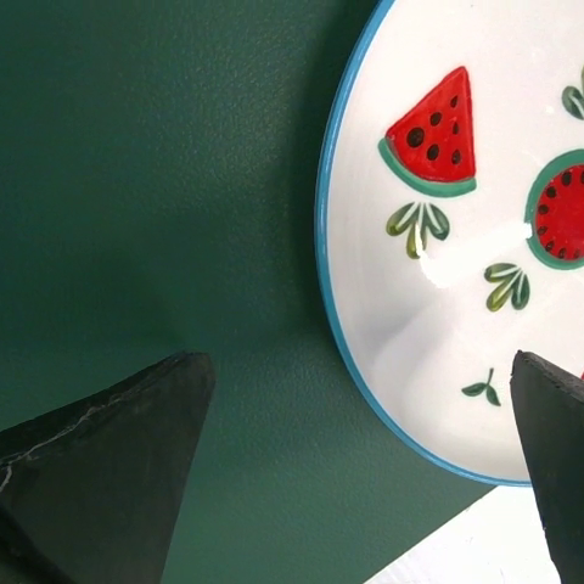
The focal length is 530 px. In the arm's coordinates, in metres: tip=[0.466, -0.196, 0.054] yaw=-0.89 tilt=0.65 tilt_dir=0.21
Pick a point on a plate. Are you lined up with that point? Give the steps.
Plate: pixel (413, 329)
Going straight down, the gripper lands at: (345, 346)
Error right in the image ≈ 0.026 m
Error up in the image ≈ -0.002 m
Image right, in the arm's axes = (cos(yaw), sin(yaw)) = (cos(-0.89), sin(-0.89)) = (0.629, -0.777)
Image up, in the arm's axes = (-sin(yaw), cos(yaw)) = (0.777, 0.629)
Move = error right × image right + error up × image up = 0.026 × (0.629, -0.777) + (-0.002) × (0.777, 0.629) = (0.015, -0.021) m
Goal = tip + move = (0.466, -0.196) + (0.015, -0.021) = (0.481, -0.217) m
Length of the move = √(0.015² + (-0.021)²) = 0.026 m
Lined up (within 0.02 m)? 0.026 ≥ 0.02, so no
